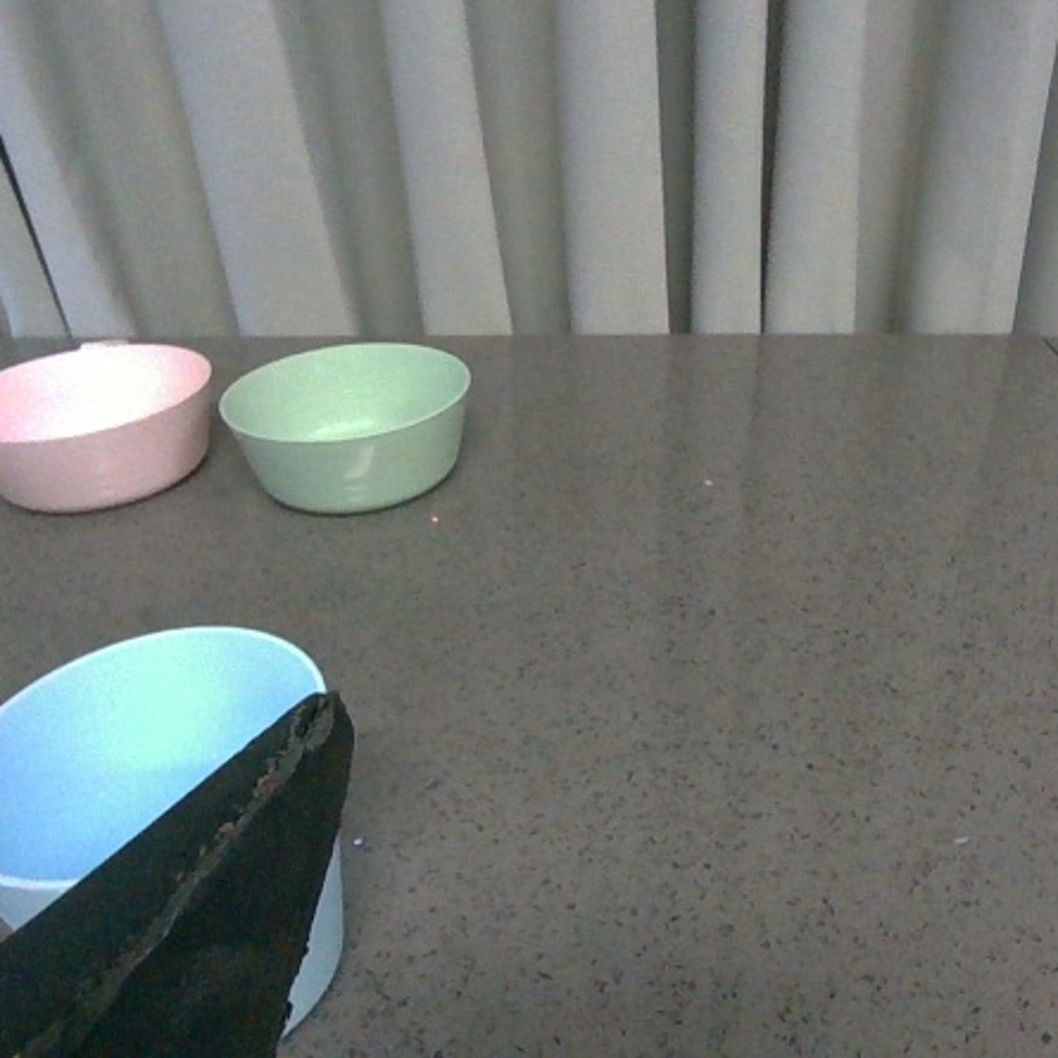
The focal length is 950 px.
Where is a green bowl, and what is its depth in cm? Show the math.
Location: (360, 450)
Opposite edges: (240, 446), (461, 410)
Size in pixels = √((461 - 240)² + (446 - 410)²) = 224 px
True size ≈ 10.0 cm
Depth = focal length · true size / size in pixels = 950 · 10.0 / 224 = 42.4 cm
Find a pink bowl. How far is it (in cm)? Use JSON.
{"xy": [122, 426], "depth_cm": 42.7}
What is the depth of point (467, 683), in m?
0.341
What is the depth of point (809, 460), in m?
0.489
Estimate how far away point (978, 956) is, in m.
0.246
